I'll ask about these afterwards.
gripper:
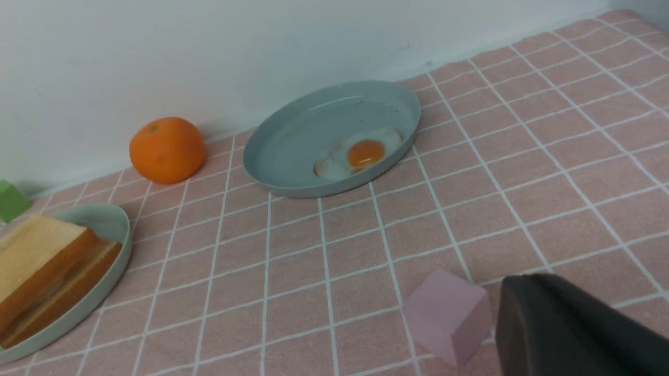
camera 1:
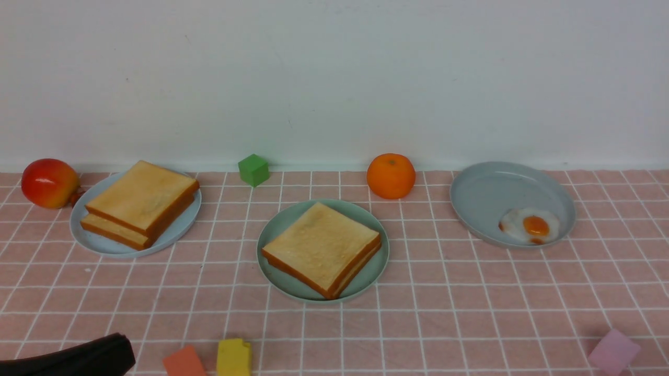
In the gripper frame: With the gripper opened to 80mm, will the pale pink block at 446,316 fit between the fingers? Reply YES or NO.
YES
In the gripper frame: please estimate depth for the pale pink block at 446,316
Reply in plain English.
Measured from the camera, the pale pink block at 446,316 is 255mm away.
